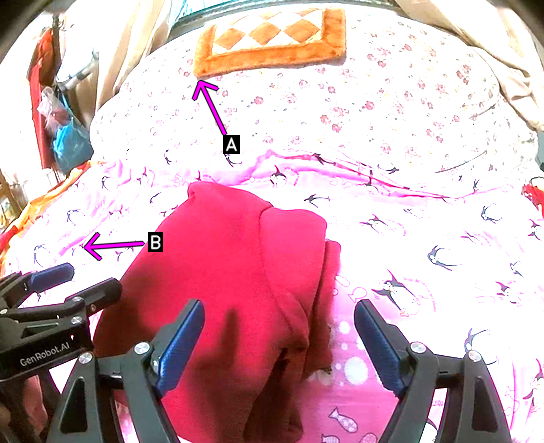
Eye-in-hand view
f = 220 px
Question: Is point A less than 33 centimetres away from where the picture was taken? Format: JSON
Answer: {"result": false}

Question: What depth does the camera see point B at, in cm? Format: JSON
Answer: {"result_cm": 31.3}

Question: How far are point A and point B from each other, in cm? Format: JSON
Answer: {"result_cm": 48.6}

